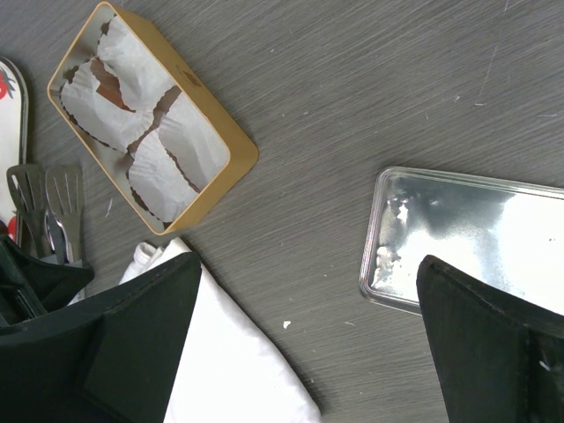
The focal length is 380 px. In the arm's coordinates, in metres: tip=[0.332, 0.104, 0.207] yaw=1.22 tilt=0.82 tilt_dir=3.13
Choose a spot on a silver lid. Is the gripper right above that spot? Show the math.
Silver lid: pixel (499, 242)
Going straight down, the gripper lands at: (384, 212)
Error right in the picture: about 0.093 m
Error up in the picture: about -0.021 m
Picture right, in the arm's axes = (cos(yaw), sin(yaw)) = (cos(1.22), sin(1.22)) = (0.344, 0.939)
Picture up, in the arm's axes = (-sin(yaw), cos(yaw)) = (-0.939, 0.344)
Move = error right * picture right + error up * picture up = 0.093 * (0.344, 0.939) + (-0.021) * (-0.939, 0.344) = (0.052, 0.080) m
New position = tip + move = (0.332, 0.104) + (0.052, 0.080) = (0.384, 0.184) m
Distance to move = sqrt(0.052^2 + 0.080^2) = 0.095 m
Lined up (within 0.02 m)? 0.095 >= 0.02, so no
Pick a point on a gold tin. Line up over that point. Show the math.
Gold tin: pixel (208, 196)
Going straight down, the gripper lands at: (384, 212)
Error right in the picture: about -0.153 m
Error up in the picture: about 0.014 m
Picture right, in the arm's axes = (cos(yaw), sin(yaw)) = (cos(1.22), sin(1.22)) = (0.344, 0.939)
Picture up, in the arm's axes = (-sin(yaw), cos(yaw)) = (-0.939, 0.344)
Move = error right * picture right + error up * picture up = -0.153 * (0.344, 0.939) + 0.014 * (-0.939, 0.344) = (-0.066, -0.139) m
New position = tip + move = (0.332, 0.104) + (-0.066, -0.139) = (0.266, -0.035) m
Distance to move = sqrt((-0.066)^2 + (-0.139)^2) = 0.154 m
Lined up to begin with (within 0.02 m)? 0.154 >= 0.02, so no
